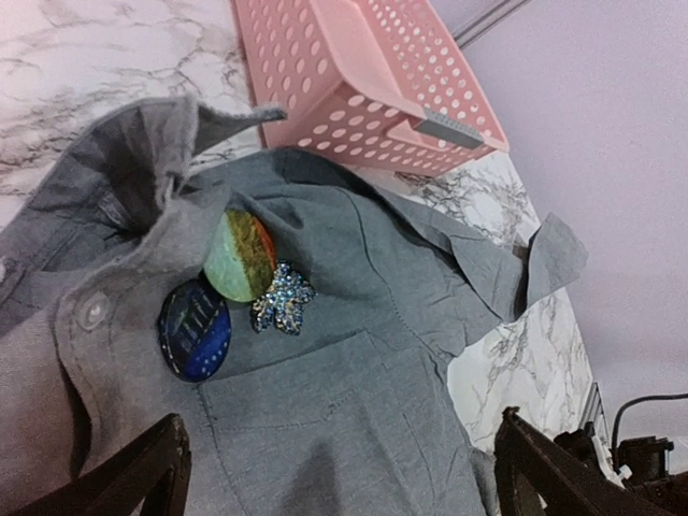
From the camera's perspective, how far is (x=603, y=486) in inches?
2.02

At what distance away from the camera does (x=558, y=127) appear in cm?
55.2

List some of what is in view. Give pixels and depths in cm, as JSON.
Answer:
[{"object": "brooch", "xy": [283, 300], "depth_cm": 19.0}]

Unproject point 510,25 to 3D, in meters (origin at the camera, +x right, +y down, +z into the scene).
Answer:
(0.324, -0.435, 0.558)

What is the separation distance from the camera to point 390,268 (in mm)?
253

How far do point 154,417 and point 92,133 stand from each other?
0.116 meters

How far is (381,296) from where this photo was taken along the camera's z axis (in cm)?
23.8

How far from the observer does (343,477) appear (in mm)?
170

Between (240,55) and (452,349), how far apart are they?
27.7 centimetres

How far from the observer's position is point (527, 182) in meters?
0.615

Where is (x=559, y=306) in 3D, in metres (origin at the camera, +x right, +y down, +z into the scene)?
(0.332, 0.083, 0.486)

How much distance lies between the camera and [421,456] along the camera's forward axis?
208mm

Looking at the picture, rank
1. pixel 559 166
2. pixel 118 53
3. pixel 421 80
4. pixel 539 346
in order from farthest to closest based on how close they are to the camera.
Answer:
1. pixel 559 166
2. pixel 539 346
3. pixel 421 80
4. pixel 118 53

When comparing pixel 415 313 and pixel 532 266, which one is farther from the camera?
pixel 532 266

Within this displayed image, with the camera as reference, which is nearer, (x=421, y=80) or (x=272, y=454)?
(x=272, y=454)

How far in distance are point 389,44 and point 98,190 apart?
0.358 metres

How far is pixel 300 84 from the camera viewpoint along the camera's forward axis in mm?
188

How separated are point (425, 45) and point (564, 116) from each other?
0.365m
